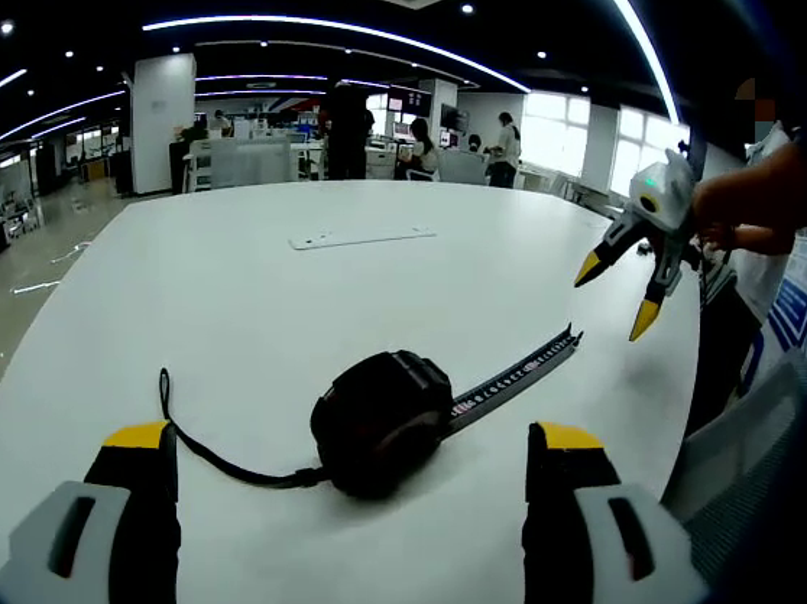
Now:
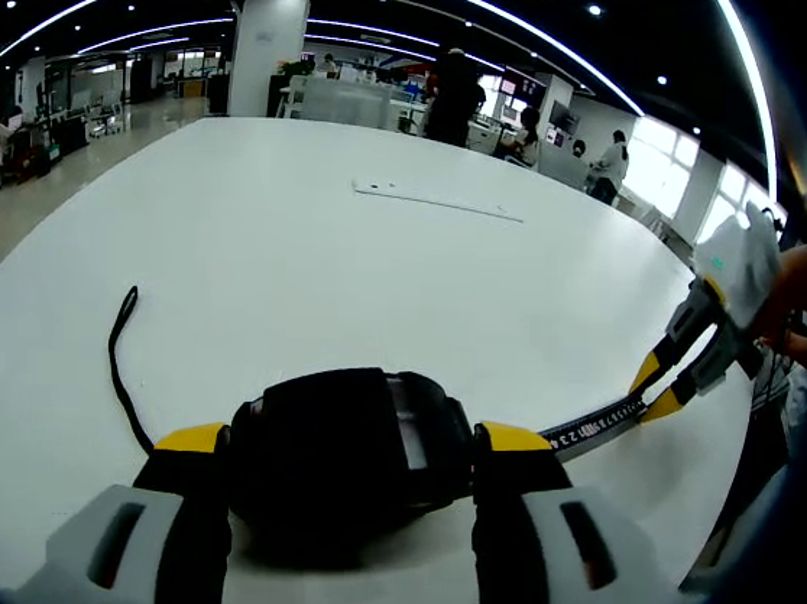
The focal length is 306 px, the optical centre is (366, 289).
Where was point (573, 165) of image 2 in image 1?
[472, 161]
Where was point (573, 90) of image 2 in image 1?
[457, 88]
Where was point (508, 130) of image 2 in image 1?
[403, 145]
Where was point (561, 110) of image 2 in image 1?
[449, 111]
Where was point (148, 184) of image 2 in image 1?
[115, 280]
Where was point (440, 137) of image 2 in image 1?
[343, 173]
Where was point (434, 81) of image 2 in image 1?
[325, 116]
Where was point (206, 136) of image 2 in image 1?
[141, 223]
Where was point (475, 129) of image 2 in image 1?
[372, 153]
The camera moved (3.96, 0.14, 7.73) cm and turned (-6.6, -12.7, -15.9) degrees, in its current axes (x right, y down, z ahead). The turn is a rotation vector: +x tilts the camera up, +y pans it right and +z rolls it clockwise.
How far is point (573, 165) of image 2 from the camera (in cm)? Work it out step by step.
Same point in image 1: (472, 161)
Lens distortion: too large to triangulate
Estimated depth ≈ 129.7 cm
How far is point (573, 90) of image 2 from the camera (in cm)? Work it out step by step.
Same point in image 1: (457, 88)
Lens distortion: too large to triangulate
Estimated depth ≈ 463.8 cm
